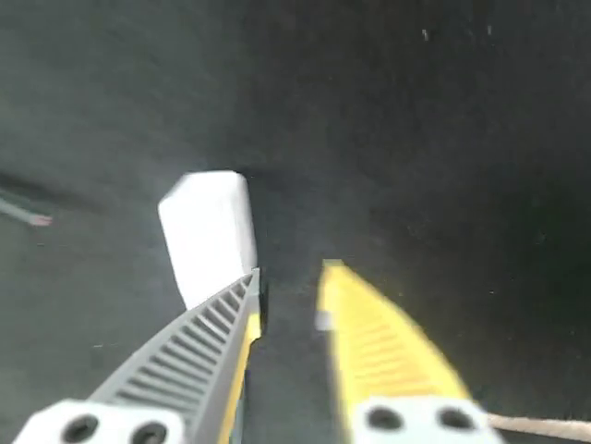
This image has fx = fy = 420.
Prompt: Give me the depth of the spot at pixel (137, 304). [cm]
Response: 22.2 cm.

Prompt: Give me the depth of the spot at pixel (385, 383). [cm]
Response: 8.9 cm.

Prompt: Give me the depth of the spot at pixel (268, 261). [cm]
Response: 20.2 cm.

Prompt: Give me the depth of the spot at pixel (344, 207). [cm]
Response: 18.9 cm.

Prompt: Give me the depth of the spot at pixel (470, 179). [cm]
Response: 17.7 cm.

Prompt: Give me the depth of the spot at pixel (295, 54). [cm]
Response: 18.0 cm.

